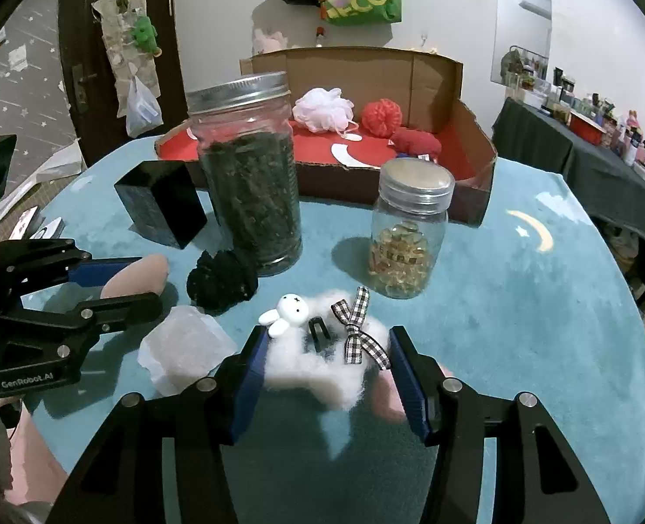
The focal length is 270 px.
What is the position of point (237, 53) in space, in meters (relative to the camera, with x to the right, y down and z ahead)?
(-0.479, -1.159, 1.106)

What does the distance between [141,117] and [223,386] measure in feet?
4.852

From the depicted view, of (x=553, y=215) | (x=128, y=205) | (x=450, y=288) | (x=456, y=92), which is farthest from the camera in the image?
(x=456, y=92)

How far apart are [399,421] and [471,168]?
0.235 meters

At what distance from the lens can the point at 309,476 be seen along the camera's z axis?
0.310 ft

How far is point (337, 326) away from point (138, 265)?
0.411ft

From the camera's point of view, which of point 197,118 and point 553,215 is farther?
point 553,215

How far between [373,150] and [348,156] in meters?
0.043

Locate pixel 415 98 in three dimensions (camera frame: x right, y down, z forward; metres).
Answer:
(0.147, -0.263, 0.356)

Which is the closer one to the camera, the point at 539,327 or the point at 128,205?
the point at 539,327

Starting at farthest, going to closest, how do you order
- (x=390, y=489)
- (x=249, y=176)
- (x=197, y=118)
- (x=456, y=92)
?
(x=456, y=92)
(x=249, y=176)
(x=197, y=118)
(x=390, y=489)

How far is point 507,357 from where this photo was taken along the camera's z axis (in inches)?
5.02

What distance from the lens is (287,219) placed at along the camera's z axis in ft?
0.547

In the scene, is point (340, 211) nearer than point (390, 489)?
No

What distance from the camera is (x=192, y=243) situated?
215 millimetres

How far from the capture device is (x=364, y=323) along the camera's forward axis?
11.4 centimetres

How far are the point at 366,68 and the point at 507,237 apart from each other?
1.100 ft

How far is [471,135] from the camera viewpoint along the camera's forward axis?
23.5 centimetres

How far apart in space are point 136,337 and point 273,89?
0.174 metres

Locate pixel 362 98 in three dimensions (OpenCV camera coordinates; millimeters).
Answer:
(65, -271, 386)

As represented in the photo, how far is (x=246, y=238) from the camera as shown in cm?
16.3

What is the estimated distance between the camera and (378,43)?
922 millimetres

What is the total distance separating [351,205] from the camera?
0.242 meters
